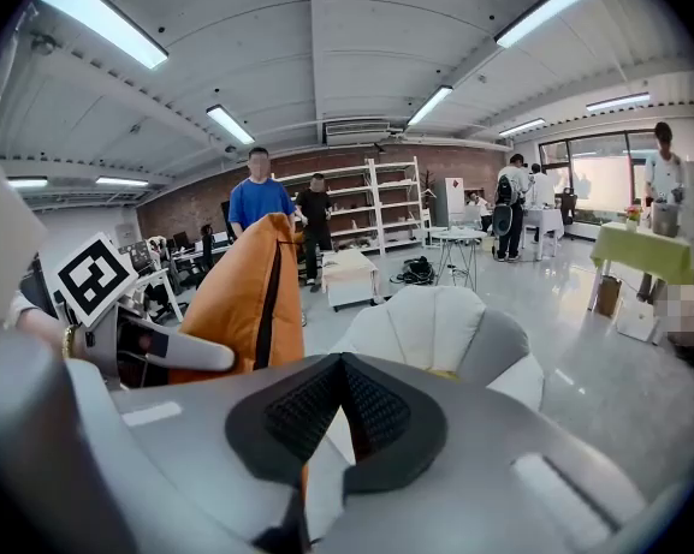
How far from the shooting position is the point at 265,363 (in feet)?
0.499

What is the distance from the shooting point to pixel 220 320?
152 millimetres

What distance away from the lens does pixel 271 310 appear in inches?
6.84

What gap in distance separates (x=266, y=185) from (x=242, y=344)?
1.706 meters

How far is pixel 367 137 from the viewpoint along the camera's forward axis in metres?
3.255

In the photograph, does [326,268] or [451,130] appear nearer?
[326,268]

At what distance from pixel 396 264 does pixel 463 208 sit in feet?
8.308

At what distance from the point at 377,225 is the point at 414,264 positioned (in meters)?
1.605

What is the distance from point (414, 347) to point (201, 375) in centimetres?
82.8

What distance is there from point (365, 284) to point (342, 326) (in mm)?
464

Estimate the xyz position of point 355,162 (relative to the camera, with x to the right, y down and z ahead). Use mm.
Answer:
(195, -2621, 3728)

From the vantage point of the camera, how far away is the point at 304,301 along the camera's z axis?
2222 millimetres

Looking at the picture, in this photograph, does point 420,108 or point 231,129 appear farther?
point 420,108

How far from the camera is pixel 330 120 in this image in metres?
2.514

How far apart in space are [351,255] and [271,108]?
269.8cm

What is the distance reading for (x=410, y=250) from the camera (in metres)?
3.733

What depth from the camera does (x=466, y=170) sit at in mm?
3974

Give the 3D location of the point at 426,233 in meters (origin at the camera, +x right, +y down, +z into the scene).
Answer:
(1.777, -0.956, 3.804)

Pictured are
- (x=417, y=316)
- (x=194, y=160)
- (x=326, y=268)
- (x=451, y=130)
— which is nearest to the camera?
(x=417, y=316)

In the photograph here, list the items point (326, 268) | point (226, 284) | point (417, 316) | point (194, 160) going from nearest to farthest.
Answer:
point (226, 284) < point (417, 316) < point (326, 268) < point (194, 160)

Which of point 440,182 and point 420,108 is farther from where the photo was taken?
point 440,182

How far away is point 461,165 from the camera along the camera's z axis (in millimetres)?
3934

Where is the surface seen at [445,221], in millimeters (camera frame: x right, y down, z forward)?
(2332, -1287, 3869)
